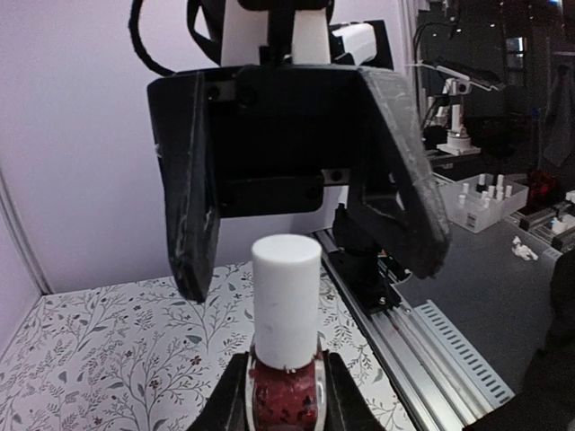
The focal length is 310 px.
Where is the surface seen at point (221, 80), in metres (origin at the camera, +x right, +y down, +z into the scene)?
(-0.026, -0.054, 0.117)

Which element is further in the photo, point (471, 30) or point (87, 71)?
point (471, 30)

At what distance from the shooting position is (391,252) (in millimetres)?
97

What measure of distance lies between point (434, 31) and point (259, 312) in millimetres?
749

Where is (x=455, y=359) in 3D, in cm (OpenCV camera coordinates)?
(23.6, 20.5, 34.5)

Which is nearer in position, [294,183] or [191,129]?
[191,129]

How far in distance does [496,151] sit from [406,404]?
352.2 cm

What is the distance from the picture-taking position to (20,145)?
0.52m

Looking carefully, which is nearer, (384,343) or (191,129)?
(191,129)

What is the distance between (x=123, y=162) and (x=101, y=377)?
43.1 cm

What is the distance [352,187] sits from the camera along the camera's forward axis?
0.13m

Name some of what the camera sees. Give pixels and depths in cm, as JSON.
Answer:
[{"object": "white cap", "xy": [286, 301], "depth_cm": 6.2}, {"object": "small dark-red bottle", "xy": [284, 400], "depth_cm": 6.5}]

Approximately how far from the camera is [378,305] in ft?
1.54

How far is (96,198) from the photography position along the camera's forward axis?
605 millimetres

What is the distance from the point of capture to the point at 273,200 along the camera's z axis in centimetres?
14.2

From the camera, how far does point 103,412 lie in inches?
12.54

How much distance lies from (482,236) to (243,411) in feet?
2.38

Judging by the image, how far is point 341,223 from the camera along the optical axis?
490 millimetres
